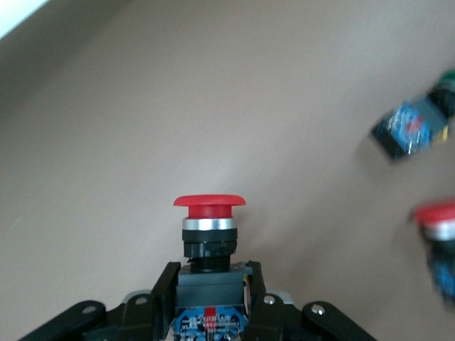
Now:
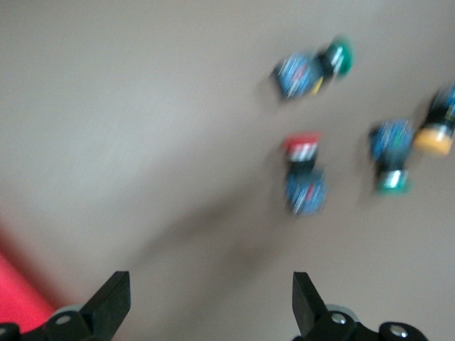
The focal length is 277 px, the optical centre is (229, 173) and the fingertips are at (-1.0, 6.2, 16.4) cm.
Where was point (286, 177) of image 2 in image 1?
[429, 261]
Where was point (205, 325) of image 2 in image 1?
out of view
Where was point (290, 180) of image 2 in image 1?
[442, 269]
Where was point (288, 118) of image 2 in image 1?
[409, 180]
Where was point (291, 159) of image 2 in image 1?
[430, 237]
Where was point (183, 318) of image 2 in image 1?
out of view
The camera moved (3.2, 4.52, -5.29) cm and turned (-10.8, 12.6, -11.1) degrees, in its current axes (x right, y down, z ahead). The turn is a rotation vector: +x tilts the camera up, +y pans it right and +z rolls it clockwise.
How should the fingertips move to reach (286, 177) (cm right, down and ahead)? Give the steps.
Match in image 1: (429, 261)
Lens distortion: small
Corrected for the turn = (429, 261) rotated by (10.8, -12.6, 11.1) degrees = (329, 225)
Shift in y = 225 - 177 = 48 px
Pixels from centre = 225 - 173 = 52 px
Depth = (focal length * move down - pixels from centre * move ahead) / shift = (277 * 4.52 - 52 * (-5.29)) / 48 = (1252.04 - (-275.08)) / 48 = 1527.12 / 48 = 31.8 cm
Right of the camera = (x - centre x) * depth / focal length = (286 - 229) * 31.8 / 277 = 6.5 cm
Down from the camera = (y - centre y) * depth / focal length = (177 - 173) * 31.8 / 277 = 0.5 cm
From the fingertips = (right, down, depth) - fingertips = (6.5, 0.5, 31.8) - (-1.0, 6.2, 16.4) = (7.5, -5.7, 15.4) cm
Between the fingers? no
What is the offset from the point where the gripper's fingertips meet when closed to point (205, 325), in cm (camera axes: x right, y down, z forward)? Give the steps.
Match in image 1: out of view, so can't triangulate
Depth ~ 30.3 cm
Right of the camera ~ -2.7 cm
Down from the camera ~ 16.9 cm
From the fingertips = (right, down, depth) - fingertips = (-2.7, 16.9, 30.3) - (-1.0, 6.2, 16.4) = (-1.7, 10.7, 13.9) cm
Between the fingers? no
